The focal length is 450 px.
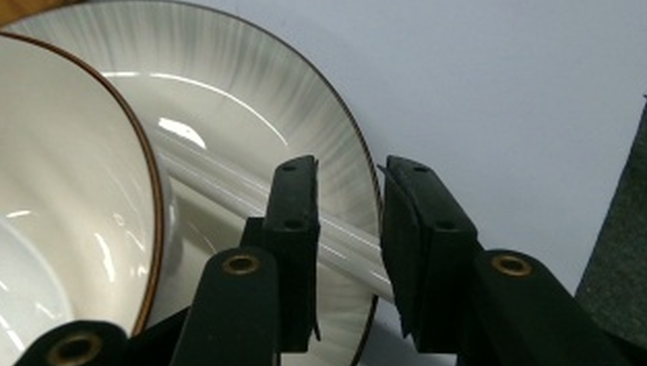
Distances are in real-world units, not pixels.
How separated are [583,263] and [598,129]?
6.1 cm

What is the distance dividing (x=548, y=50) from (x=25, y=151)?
21.5 centimetres

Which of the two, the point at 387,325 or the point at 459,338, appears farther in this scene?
the point at 387,325

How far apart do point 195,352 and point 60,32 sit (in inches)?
6.45

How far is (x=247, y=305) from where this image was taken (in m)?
0.061

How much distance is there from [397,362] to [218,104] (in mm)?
115

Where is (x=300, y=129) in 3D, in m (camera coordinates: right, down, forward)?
(-0.008, -0.019, 0.163)

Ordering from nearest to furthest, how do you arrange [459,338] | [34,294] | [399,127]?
[459,338]
[34,294]
[399,127]

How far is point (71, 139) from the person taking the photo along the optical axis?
0.131m

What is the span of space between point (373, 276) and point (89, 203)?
0.308 ft

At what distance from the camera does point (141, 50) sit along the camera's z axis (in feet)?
0.576

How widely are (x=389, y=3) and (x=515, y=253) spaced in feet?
0.552

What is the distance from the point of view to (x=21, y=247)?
0.125m

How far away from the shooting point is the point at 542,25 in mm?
212

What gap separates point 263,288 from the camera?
0.211ft

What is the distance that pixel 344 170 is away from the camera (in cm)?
15.1

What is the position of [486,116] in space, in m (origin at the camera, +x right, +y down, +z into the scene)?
(0.070, -0.028, 0.193)

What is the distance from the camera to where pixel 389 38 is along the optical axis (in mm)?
205

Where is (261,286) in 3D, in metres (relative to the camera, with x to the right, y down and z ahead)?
(-0.009, 0.015, 0.065)

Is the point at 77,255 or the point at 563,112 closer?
the point at 77,255

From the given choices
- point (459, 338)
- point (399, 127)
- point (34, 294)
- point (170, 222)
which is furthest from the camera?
point (399, 127)

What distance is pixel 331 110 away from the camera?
0.157 m

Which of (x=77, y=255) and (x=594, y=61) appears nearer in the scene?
(x=77, y=255)
